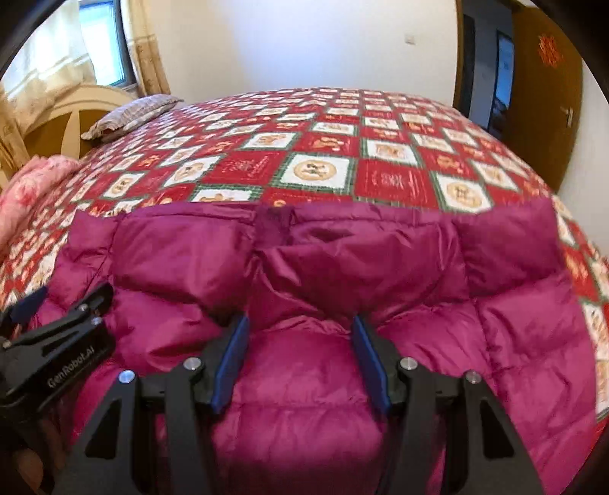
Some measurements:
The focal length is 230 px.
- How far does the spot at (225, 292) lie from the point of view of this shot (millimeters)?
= 104
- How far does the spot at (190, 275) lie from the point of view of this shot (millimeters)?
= 100
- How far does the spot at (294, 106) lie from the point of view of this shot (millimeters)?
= 555
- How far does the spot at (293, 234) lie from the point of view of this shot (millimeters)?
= 127
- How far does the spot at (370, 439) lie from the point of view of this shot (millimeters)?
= 60
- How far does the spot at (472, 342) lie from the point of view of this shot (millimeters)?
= 85
